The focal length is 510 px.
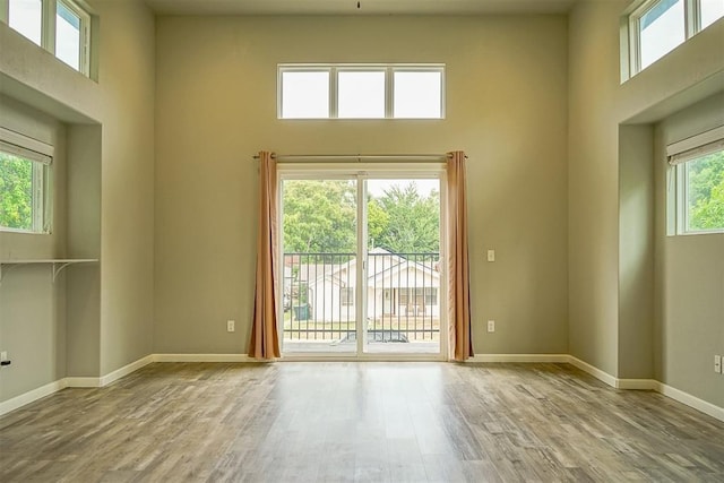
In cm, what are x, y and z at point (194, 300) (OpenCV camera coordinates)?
(-182, 64, 546)

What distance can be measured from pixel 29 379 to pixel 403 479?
312 centimetres

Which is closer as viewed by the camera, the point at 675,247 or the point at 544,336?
the point at 675,247

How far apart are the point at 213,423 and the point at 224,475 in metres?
0.89

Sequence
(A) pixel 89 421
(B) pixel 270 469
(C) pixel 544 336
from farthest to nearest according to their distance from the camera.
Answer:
(C) pixel 544 336 > (A) pixel 89 421 > (B) pixel 270 469

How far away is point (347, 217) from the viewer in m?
5.58

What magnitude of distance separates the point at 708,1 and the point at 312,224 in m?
3.90

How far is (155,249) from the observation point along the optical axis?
5.48 metres

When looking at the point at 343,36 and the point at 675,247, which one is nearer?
the point at 675,247

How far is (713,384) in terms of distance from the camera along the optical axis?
3.62 m

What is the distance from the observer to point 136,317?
16.6 feet

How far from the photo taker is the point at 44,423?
135 inches

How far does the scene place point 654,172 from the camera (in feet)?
14.2

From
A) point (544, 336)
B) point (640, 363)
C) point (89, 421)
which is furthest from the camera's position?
point (544, 336)

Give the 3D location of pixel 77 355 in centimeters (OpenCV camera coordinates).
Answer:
(-246, 99, 437)

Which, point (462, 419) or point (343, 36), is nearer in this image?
point (462, 419)

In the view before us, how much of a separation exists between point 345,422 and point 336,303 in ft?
7.24

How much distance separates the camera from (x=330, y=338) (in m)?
5.57

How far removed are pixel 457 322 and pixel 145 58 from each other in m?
4.28

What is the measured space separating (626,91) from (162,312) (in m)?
4.97

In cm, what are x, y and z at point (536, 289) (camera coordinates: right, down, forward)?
(188, 51, 544)

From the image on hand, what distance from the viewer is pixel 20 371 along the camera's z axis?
3818 mm

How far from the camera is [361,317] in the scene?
5.52m
